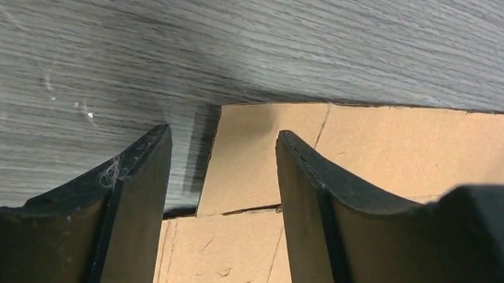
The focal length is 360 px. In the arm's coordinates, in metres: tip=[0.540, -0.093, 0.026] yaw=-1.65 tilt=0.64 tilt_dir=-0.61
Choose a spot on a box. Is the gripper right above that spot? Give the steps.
Box: at (221, 255)
Going straight down, the gripper lands at: (212, 121)
Offset right in the image ≈ 0.005 m
Offset up in the image ≈ -0.079 m
Image right, in the arm's axes = (cos(yaw), sin(yaw)) = (cos(-1.65), sin(-1.65)) = (-0.079, -0.997)
Image up, in the arm's axes = (-sin(yaw), cos(yaw)) = (0.997, -0.079)
Move = offset right × image right + offset up × image up = 0.005 × (-0.079, -0.997) + (-0.079) × (0.997, -0.079) = (-0.079, 0.001) m
New position = tip + move = (0.540, -0.093) + (-0.079, 0.001) = (0.461, -0.092) m
Distance to move = √((-0.079)² + 0.001²) = 0.079 m
Lined up (within 0.02 m)? 0.079 ≥ 0.02, so no
